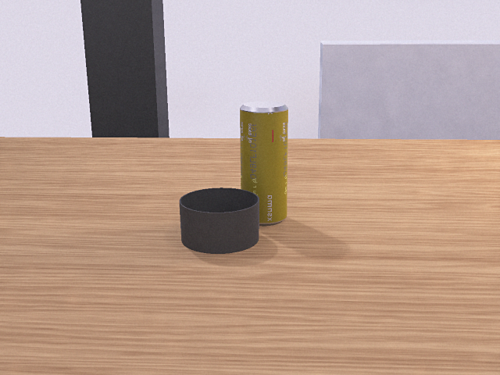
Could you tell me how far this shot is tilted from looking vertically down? 73°
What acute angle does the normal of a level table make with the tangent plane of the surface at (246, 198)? 0°
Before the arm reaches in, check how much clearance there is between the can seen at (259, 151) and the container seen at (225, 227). 7 mm
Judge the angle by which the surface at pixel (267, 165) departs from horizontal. 90°
